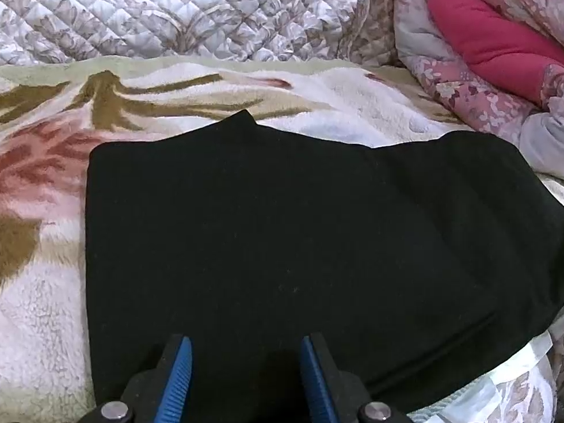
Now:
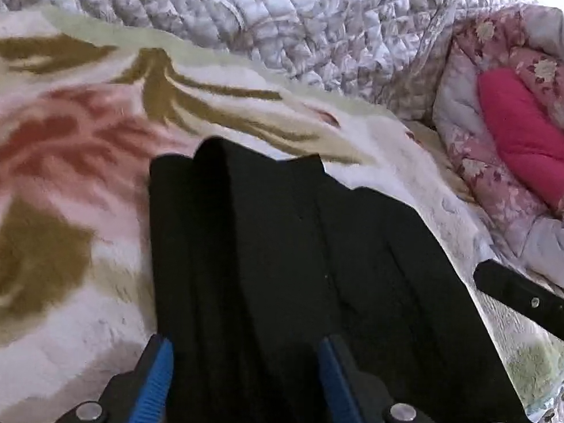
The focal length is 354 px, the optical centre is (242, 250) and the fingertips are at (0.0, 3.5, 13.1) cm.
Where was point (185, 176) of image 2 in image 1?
[113, 159]
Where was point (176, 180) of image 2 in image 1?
[103, 164]
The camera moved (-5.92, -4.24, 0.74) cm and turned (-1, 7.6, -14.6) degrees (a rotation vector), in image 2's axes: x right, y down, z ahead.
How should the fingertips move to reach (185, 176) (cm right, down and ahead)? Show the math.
Match in image 1: (113, 159)
Lens distortion: too large to triangulate
Depth by eye ≈ 17.9 cm
Right of the camera = (x - centre x) * depth / focal length = (185 - 242) * 17.9 / 354 = -2.9 cm
Down from the camera = (y - centre y) * depth / focal length = (176 - 250) * 17.9 / 354 = -3.7 cm
Offset = (right, down, depth) - fingertips = (-2.9, -3.7, 17.9) - (0.0, 3.5, 13.1) = (-2.9, -7.2, 4.8) cm
Would closing now pinch that exact spot? no
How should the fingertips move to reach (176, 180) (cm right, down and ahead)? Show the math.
Match in image 1: (103, 164)
Lens distortion: too large to triangulate
Depth by eye ≈ 17.7 cm
Right of the camera = (x - centre x) * depth / focal length = (176 - 242) * 17.7 / 354 = -3.3 cm
Down from the camera = (y - centre y) * depth / focal length = (180 - 250) * 17.7 / 354 = -3.5 cm
Offset = (right, down, depth) - fingertips = (-3.3, -3.5, 17.7) - (0.0, 3.5, 13.1) = (-3.3, -7.0, 4.6) cm
Would closing now pinch that exact spot? no
